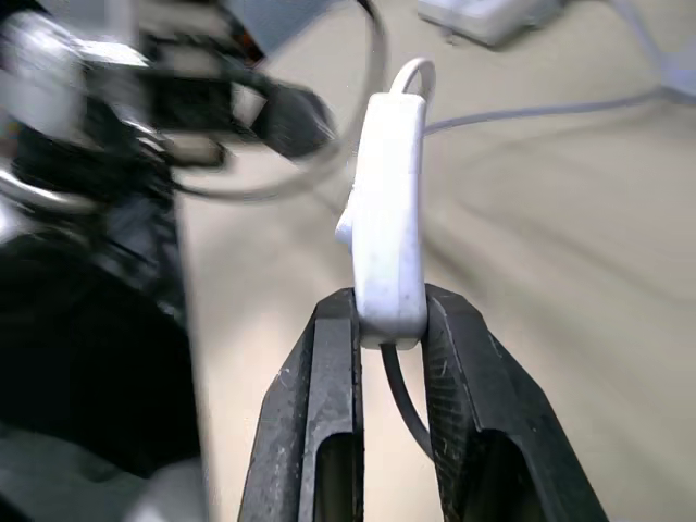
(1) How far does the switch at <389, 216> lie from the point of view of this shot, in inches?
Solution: about 3.6 inches
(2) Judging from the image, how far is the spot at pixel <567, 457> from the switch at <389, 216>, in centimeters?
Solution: about 5.4 centimeters
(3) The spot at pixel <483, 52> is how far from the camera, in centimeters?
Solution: about 37.9 centimeters
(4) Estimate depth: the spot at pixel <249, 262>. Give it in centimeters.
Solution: about 36.4 centimeters
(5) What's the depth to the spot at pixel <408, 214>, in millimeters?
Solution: about 93 millimeters
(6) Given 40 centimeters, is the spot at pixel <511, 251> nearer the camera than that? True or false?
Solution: true
